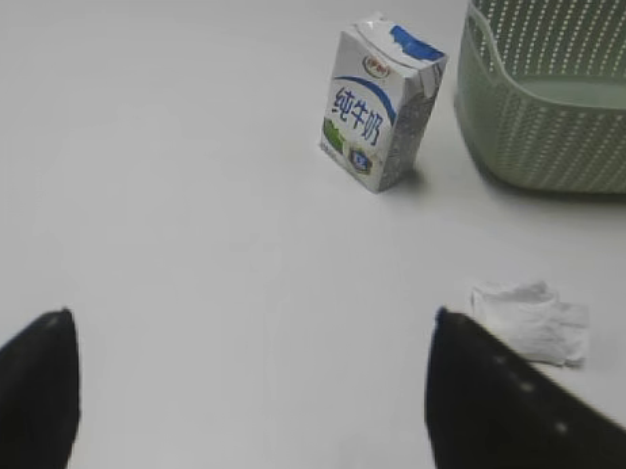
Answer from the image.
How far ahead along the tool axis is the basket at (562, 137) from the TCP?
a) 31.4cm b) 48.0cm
a
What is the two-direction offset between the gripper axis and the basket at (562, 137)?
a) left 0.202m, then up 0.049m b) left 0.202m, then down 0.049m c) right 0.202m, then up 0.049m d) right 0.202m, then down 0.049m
d
